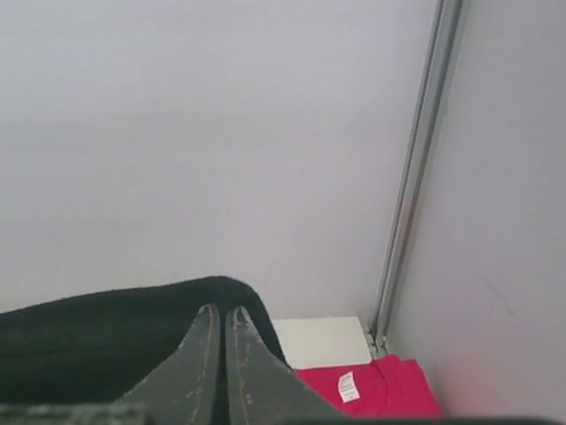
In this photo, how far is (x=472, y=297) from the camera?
25.86 inches

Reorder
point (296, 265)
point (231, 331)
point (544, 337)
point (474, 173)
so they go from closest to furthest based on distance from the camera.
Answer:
1. point (231, 331)
2. point (544, 337)
3. point (474, 173)
4. point (296, 265)

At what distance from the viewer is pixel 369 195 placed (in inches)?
32.69

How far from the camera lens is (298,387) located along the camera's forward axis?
0.088 metres

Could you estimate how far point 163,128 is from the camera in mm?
729

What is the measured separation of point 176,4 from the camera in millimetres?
645

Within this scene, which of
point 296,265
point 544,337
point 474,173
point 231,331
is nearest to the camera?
point 231,331

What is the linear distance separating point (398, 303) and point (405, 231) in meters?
0.141

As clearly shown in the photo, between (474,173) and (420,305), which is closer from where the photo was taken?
(474,173)

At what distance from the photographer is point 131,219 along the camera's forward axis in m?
0.799

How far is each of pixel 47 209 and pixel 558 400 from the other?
2.303ft

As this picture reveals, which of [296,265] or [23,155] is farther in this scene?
[296,265]

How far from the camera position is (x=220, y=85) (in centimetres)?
70.7

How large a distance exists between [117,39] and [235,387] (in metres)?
0.653

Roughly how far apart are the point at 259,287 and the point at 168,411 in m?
0.835

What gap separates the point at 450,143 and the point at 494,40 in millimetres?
143

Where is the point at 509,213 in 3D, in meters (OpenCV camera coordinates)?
(0.239, 0.003, 0.581)

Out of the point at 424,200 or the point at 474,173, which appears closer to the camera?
the point at 474,173

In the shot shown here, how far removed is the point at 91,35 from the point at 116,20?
38 millimetres

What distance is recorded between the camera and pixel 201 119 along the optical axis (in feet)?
2.393

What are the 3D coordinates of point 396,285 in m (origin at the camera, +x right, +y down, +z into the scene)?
(0.192, 0.127, 0.909)

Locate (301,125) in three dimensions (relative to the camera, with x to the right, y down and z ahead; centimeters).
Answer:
(2.4, -12.1, 75.4)

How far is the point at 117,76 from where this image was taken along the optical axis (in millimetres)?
682
